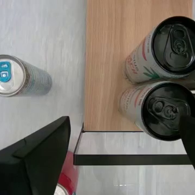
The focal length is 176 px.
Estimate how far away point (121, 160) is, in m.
0.176
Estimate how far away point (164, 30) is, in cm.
16.0
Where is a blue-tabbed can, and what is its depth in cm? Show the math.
Pixel: (8, 77)
Edges: (16, 57), (16, 95)
Size in pixels = 95 - 57 = 38 px
Physical size: about 4.7 cm
Distance from the camera = focal length * physical size / size in pixels = 176 * 4.7 / 38 = 21.8 cm
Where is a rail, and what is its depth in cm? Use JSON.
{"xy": [130, 159], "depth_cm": 17.7}
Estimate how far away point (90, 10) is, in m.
0.307
